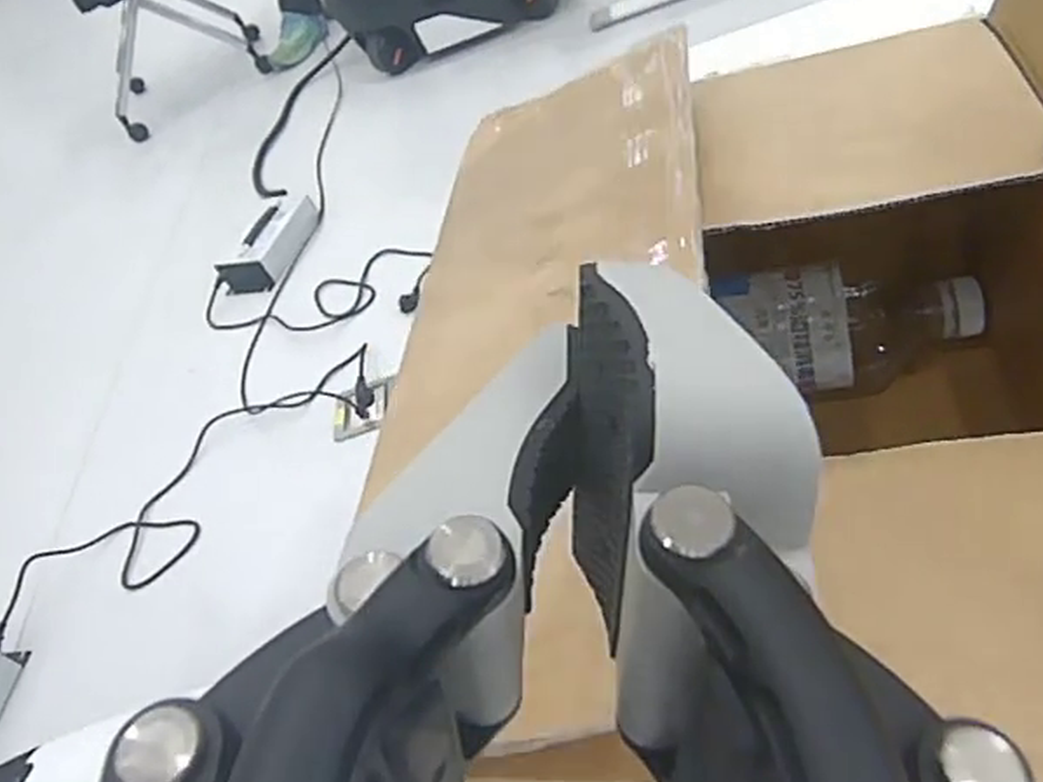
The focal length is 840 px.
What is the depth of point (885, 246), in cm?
38.9
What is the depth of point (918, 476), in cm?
25.4
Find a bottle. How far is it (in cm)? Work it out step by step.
Pixel: (840, 340)
Edges: (847, 282), (855, 393)
Span in pixels = √((855 - 847)² + (393 - 282)²) = 111 px
Physical span ≈ 5.5 cm
Depth = focal length × physical span / span in pixels = 840 × 5.5 / 111 = 41.6 cm
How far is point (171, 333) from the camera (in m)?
1.745
